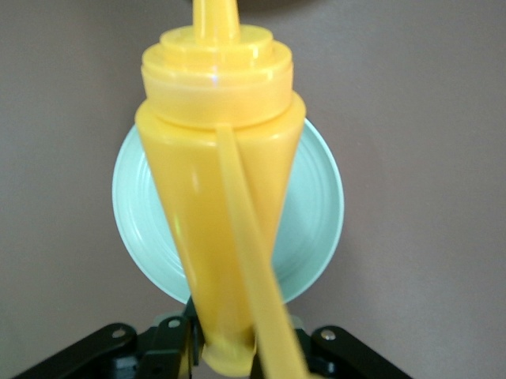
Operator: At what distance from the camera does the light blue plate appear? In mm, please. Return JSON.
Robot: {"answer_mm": 261}
